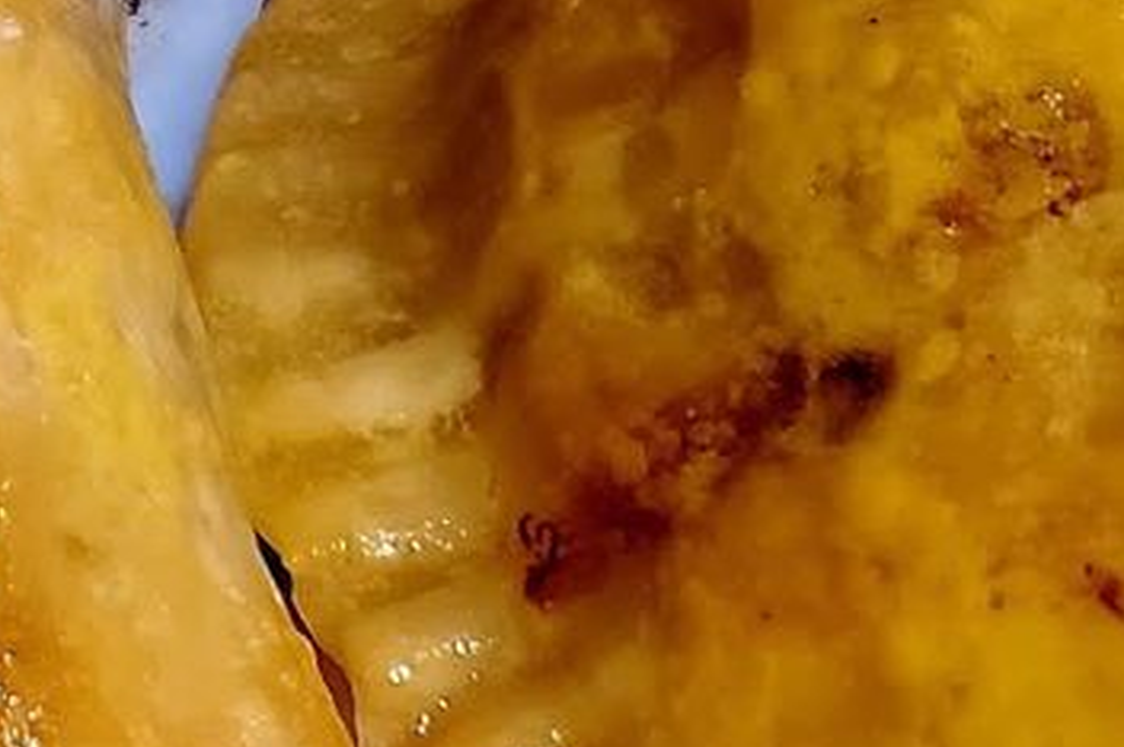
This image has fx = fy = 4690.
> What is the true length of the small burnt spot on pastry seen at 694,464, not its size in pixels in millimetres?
25 mm
